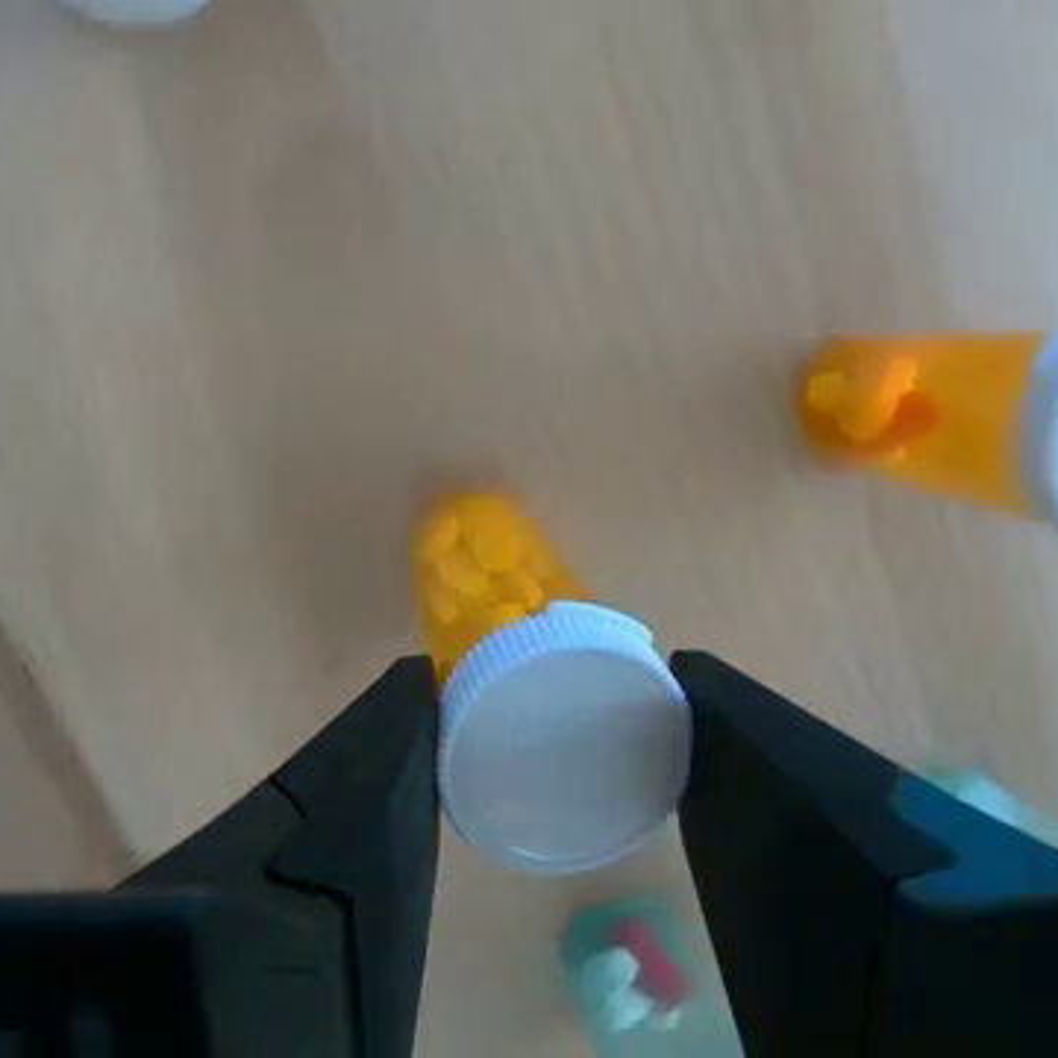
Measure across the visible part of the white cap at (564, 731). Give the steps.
True size ~ 2.7 cm
Endpoints: (564, 603), (564, 871)
Size in the image = 871 - 603 = 268 px
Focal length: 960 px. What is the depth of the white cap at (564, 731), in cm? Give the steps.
Distance = focal length * true size / size in the image = 960 * 2.7 / 268 = 9.7 cm
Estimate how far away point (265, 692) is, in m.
0.155
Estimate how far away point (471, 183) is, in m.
0.147
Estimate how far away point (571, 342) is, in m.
0.154
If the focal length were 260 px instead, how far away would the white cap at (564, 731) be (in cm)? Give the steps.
Distance = focal length * true size / size in the image = 260 * 2.7 / 268 = 2.6 cm
